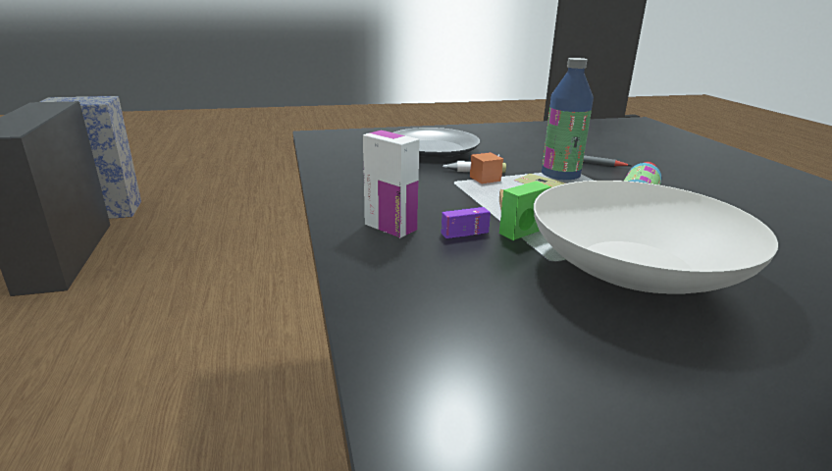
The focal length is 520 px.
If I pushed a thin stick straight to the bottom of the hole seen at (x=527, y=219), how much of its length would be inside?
1.4 cm
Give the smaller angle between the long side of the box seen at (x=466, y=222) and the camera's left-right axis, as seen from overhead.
20 deg
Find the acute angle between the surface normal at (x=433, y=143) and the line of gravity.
1 deg
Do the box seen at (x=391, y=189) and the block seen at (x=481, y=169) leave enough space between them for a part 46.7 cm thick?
Nope
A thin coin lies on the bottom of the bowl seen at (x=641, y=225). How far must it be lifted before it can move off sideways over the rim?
6.1 cm
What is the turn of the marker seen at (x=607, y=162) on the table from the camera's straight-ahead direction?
66 deg
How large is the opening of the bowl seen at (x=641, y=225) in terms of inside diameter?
25.0 cm
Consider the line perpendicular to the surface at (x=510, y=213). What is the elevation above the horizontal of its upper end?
0 deg
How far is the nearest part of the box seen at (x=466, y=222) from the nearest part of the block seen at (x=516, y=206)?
1.4 cm
